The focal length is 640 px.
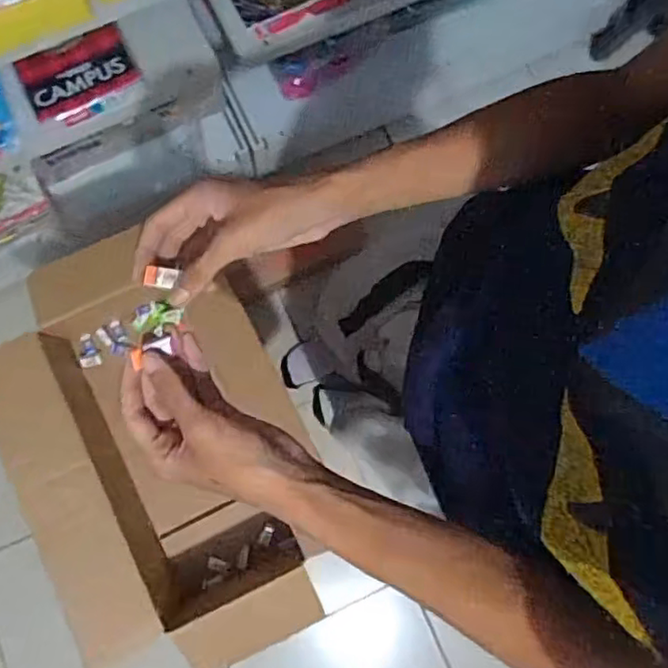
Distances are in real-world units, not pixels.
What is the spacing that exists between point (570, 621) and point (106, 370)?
71.8cm

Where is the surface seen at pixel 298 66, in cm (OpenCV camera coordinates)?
(-7.4, -55.0, 122.1)

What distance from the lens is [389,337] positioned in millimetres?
639

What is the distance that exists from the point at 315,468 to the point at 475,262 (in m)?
0.193

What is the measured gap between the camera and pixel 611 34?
4.998 ft

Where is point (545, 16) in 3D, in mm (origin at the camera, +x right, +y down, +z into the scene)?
(481, -739, 1403)

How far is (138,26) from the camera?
941mm

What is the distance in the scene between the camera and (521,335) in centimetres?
44.3

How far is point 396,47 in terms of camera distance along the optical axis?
4.250 feet

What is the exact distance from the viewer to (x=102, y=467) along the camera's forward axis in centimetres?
81.4

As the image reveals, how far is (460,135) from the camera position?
44.0cm

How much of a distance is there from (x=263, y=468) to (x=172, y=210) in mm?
186

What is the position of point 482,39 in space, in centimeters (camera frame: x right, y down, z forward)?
(33.0, -67.4, 137.7)

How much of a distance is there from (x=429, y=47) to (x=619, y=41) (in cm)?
55.8

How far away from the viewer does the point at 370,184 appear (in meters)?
0.440

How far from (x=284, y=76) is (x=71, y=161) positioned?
18.10 inches

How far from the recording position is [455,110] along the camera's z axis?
148.8cm
